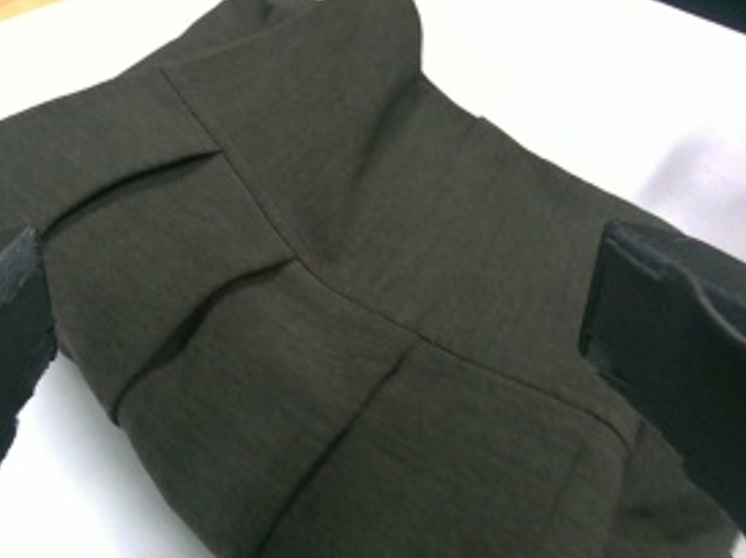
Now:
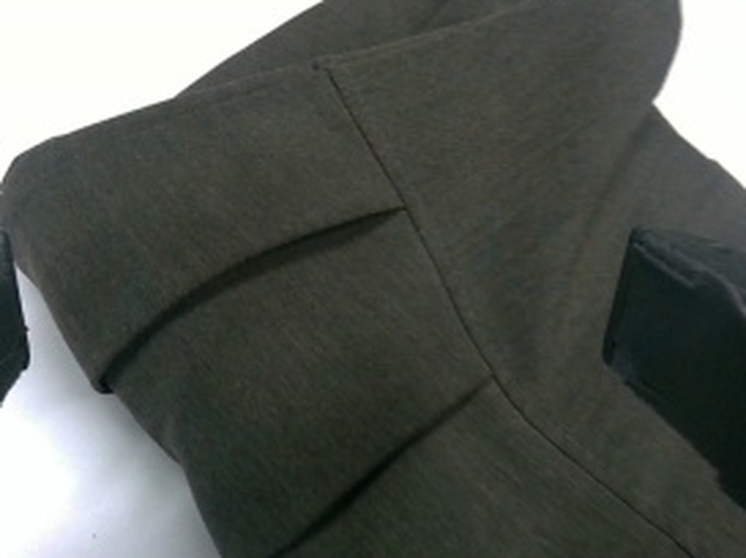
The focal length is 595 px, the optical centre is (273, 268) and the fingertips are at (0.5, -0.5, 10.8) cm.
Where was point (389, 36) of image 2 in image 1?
[211, 46]
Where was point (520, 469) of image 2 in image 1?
[314, 310]
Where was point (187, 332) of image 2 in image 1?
[62, 244]
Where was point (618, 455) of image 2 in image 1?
[389, 295]
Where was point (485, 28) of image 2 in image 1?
[277, 32]
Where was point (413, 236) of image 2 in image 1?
[229, 169]
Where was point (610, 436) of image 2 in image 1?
[384, 286]
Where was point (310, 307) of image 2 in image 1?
[151, 219]
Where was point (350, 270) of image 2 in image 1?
[181, 194]
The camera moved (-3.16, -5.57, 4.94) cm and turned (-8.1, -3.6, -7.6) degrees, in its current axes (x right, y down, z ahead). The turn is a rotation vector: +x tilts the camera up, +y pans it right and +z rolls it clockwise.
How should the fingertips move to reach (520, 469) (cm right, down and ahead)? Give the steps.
Match in image 1: (314, 310)
Lens distortion: small
Corrected for the turn = (314, 310) rotated by (8.1, 3.6, 7.6) degrees = (351, 234)
Shift in y = 234 - 469 = -235 px
Pixels from centre = 234 - 268 = -34 px
Depth = (focal length × move down - pixels from centre × move ahead) / shift = (595 × (-5.57) - (-34) × 4.94) / (-235) = (-3314.15 - (-167.96)) / (-235) = -3146.19 / (-235) = 13.4 cm
Right of the camera = (x - centre x) × depth / focal length = (520 - 273) × 13.4 / 595 = 5.6 cm
Down from the camera = (y - centre y) × depth / focal length = (469 - 268) × 13.4 / 595 = 4.5 cm
From the fingertips = (right, down, depth) - fingertips = (5.6, 4.5, 13.4) - (0.5, -0.5, 10.8) = (5.1, 5.0, 2.6) cm
If I closed now, would that point be between the fingertips? no
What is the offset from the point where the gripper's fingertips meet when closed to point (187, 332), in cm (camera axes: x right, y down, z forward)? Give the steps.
Match in image 1: (62, 244)
Lens distortion: small
Corrected for the turn = (62, 244) rotated by (8.1, 3.6, 7.6) degrees = (110, 135)
Shift in y = 135 - 332 = -197 px
Pixels from centre = 135 - 268 = -133 px
Depth = (focal length × move down - pixels from centre × move ahead) / shift = (595 × (-5.57) - (-133) × 4.94) / (-197) = (-3314.15 - (-657.02)) / (-197) = -2657.13 / (-197) = 13.5 cm
Right of the camera = (x - centre x) × depth / focal length = (187 - 273) × 13.5 / 595 = -2.0 cm
Down from the camera = (y - centre y) × depth / focal length = (332 - 268) × 13.5 / 595 = 1.5 cm
From the fingertips = (right, down, depth) - fingertips = (-2.0, 1.5, 13.5) - (0.5, -0.5, 10.8) = (-2.5, 2.0, 2.7) cm
If I closed now, would that point be between the fingertips? no
